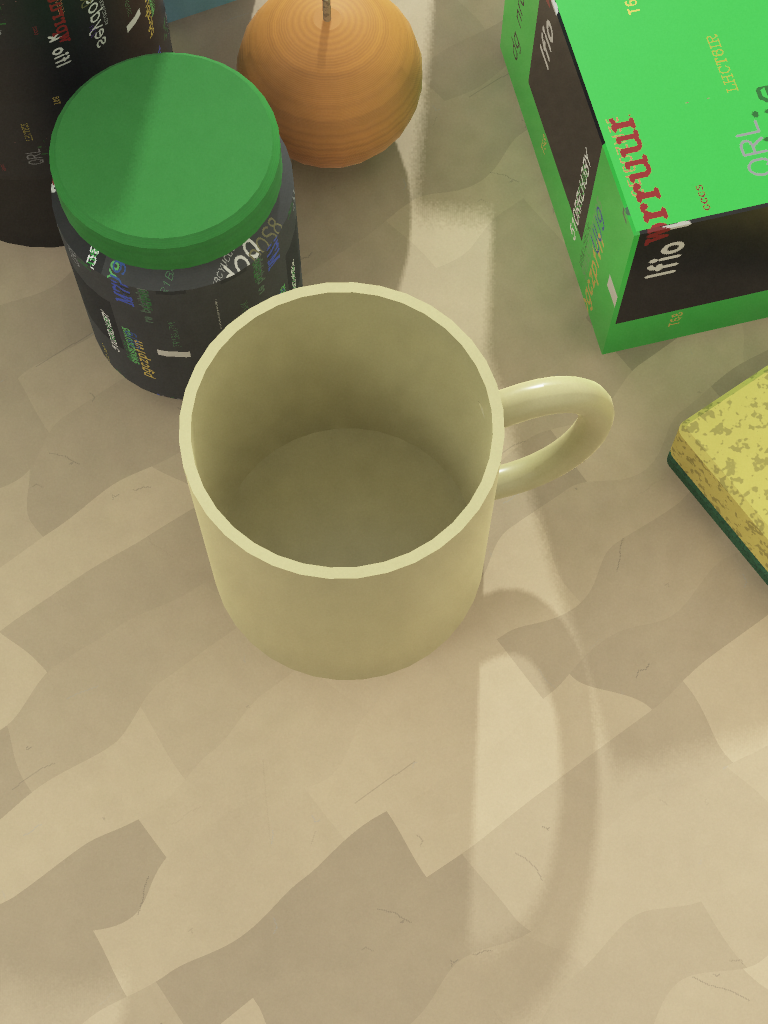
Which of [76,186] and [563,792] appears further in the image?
[563,792]

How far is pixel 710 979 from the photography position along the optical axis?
0.464 metres

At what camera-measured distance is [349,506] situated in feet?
1.676

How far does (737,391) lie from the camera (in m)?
0.501

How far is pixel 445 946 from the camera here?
18.38 inches

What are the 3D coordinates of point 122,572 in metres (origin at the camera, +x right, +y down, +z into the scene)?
(-0.079, 0.018, 0.507)

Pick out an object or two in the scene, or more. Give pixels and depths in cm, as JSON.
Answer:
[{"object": "jar", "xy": [172, 209], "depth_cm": 44.4}]

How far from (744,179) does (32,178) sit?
0.212m

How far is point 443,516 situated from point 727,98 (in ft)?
0.482

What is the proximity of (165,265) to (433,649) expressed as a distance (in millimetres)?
137

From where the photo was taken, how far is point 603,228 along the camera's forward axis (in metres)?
0.496

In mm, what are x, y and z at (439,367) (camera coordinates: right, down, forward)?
(15, -39, 459)

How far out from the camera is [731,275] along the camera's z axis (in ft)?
1.654

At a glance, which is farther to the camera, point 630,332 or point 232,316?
point 630,332

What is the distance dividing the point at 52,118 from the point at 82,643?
153 millimetres

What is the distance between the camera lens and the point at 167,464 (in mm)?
520

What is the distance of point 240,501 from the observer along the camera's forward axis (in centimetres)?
51.1

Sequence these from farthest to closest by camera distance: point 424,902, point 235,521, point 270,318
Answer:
point 235,521, point 424,902, point 270,318
